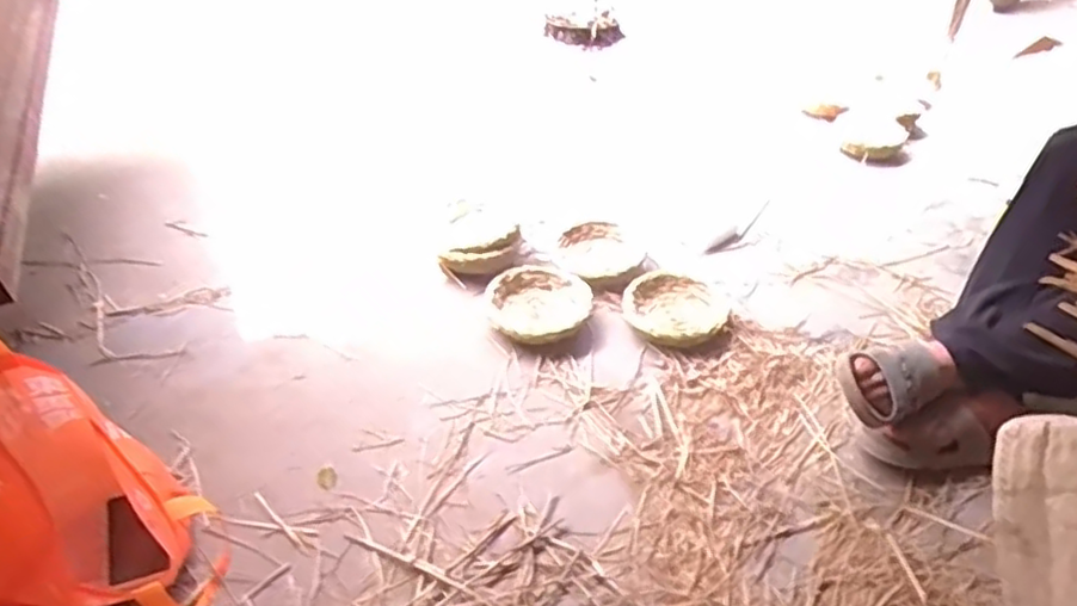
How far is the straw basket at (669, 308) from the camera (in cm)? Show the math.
Opposite edges: (621, 307), (730, 307)
Physical size ≈ 19.8 cm
Size in pixels = 730 - 621 = 109 px
Focal length ≈ 780 px
Depth = focal length * physical size / size in pixels = 780 * 19.8 / 109 = 141.7 cm
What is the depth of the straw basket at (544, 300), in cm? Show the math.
Opposite edges: (484, 303), (593, 303)
Physical size ≈ 19.7 cm
Size in pixels = 593 - 484 = 109 px
Depth = focal length * physical size / size in pixels = 780 * 19.7 / 109 = 141.0 cm
